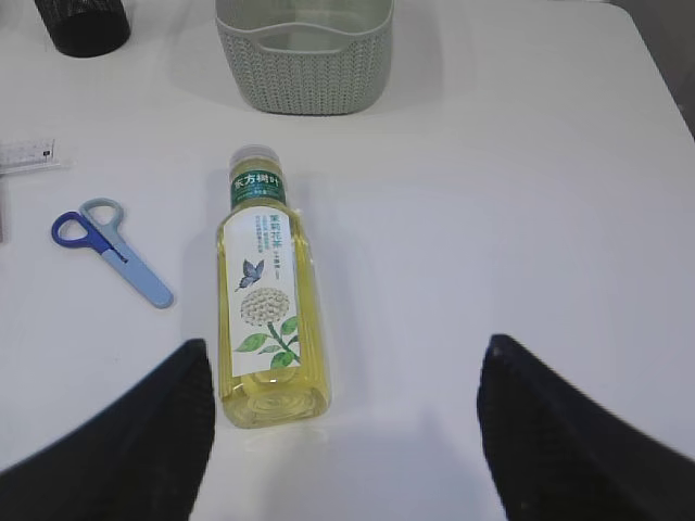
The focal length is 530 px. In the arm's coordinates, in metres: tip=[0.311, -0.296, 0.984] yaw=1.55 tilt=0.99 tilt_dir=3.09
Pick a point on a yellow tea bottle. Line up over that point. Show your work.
Yellow tea bottle: at (268, 293)
Where the gripper would land: (325, 490)
Offset right in the image ≈ -0.035 m
Offset up in the image ≈ 0.099 m
Image right, in the arm's axes = (cos(yaw), sin(yaw)) = (cos(1.55), sin(1.55)) = (0.021, 1.000)
Image up, in the arm's axes = (-sin(yaw), cos(yaw)) = (-1.000, 0.021)
Move = offset right × image right + offset up × image up = -0.035 × (0.021, 1.000) + 0.099 × (-1.000, 0.021) = (-0.100, -0.033) m
New position = tip + move = (0.311, -0.296) + (-0.100, -0.033) = (0.211, -0.329) m
Distance to move = √((-0.100)² + (-0.033)²) = 0.105 m
Lined up before the move (within 0.02 m)? 0.105 ≥ 0.02, so no
